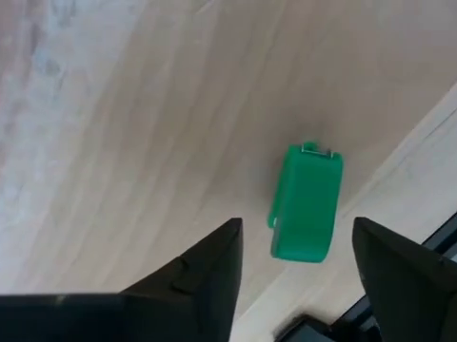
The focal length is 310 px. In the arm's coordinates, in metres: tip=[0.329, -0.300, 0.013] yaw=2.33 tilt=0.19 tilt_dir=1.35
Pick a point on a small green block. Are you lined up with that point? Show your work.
Small green block: pixel (306, 201)
Spot straight below the gripper: (296, 227)
Gap right in the image ≈ 0.002 m
Gap up in the image ≈ 0.013 m
Image right, in the arm's axes = (cos(yaw), sin(yaw)) = (cos(2.33), sin(2.33)) = (-0.688, 0.725)
Image up, in the arm's axes = (-sin(yaw), cos(yaw)) = (-0.725, -0.688)
Move = gap right · image right + gap up · image up = 0.002 · (-0.688, 0.725) + 0.013 · (-0.725, -0.688) = (-0.011, -0.007) m
Goal = tip + move = (0.329, -0.300) + (-0.011, -0.007) = (0.318, -0.307) m
Length of the move = √((-0.011)² + (-0.007)²) = 0.013 m
Lined up (within 0.02 m)? 0.013 < 0.02, so yes
